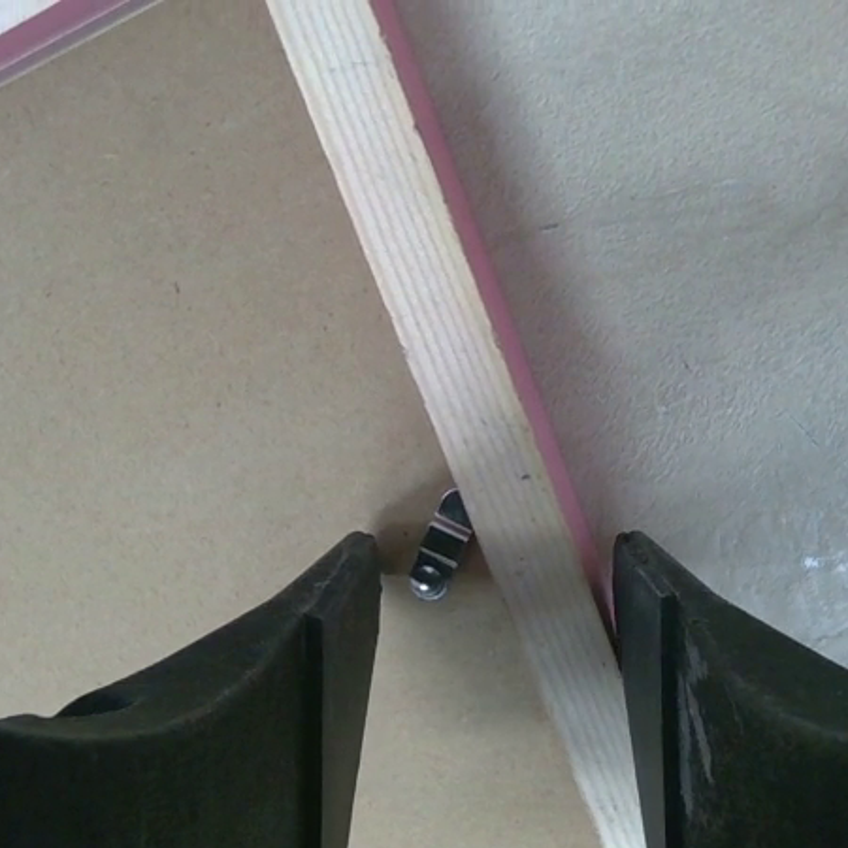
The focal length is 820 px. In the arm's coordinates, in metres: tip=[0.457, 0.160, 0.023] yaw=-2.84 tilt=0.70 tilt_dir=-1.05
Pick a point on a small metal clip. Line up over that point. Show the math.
Small metal clip: pixel (447, 536)
Going straight down, the gripper lands at: (496, 549)
Gap right in the picture ≈ -0.010 m
Gap up in the picture ≈ 0.001 m
Picture right, in the arm's axes = (cos(yaw), sin(yaw)) = (cos(-2.84), sin(-2.84)) = (-0.955, -0.297)
Picture up, in the arm's axes = (-sin(yaw), cos(yaw)) = (0.297, -0.955)
Move = gap right × picture right + gap up × picture up = -0.010 × (-0.955, -0.297) + 0.001 × (0.297, -0.955) = (0.010, 0.002) m
New position = tip + move = (0.457, 0.160) + (0.010, 0.002) = (0.467, 0.162) m
Length of the move = √(0.010² + 0.002²) = 0.010 m
Lined up before moving (within 0.02 m)? 0.010 < 0.02, so yes
